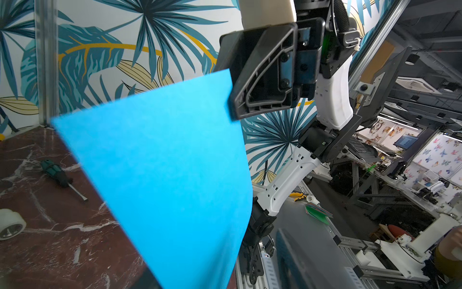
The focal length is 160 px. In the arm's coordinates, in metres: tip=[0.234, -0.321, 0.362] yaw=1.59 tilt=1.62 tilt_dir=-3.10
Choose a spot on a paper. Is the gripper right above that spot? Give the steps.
Paper: pixel (163, 175)
Where the gripper would land: below the image
Error right in the image ≈ -0.041 m
Error up in the image ≈ -0.021 m, after correcting for the viewing angle (in raw pixels, the point is above the landing spot)
Image right, in the arm's axes = (cos(yaw), sin(yaw)) = (cos(1.59), sin(1.59)) = (-0.019, 1.000)
Image up, in the arm's axes = (-sin(yaw), cos(yaw)) = (-1.000, -0.019)
Move = error right · image right + error up · image up = -0.041 · (-0.019, 1.000) + (-0.021) · (-1.000, -0.019) = (0.022, -0.041) m
Target = tip + move = (0.234, -0.321) + (0.022, -0.041) = (0.256, -0.362) m
Distance to move = √(0.022² + (-0.041)²) = 0.047 m
Lined up (within 0.02 m)? 0.047 ≥ 0.02, so no
